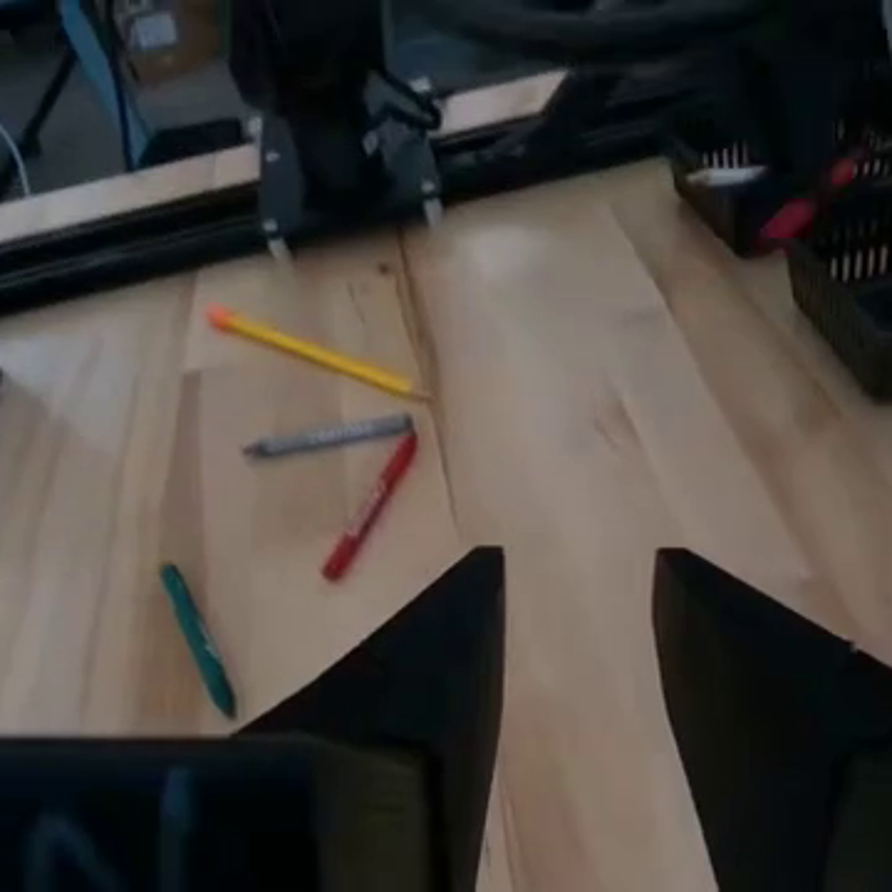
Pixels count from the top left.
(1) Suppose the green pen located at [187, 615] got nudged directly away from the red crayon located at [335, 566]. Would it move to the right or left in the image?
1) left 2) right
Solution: 1
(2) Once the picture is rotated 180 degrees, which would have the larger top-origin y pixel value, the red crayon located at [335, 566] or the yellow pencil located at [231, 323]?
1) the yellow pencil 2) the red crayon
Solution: 1
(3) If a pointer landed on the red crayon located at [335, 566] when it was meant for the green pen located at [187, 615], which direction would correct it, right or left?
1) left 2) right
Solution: 1
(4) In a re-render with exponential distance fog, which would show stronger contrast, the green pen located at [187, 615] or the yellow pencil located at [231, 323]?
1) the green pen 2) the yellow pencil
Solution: 1
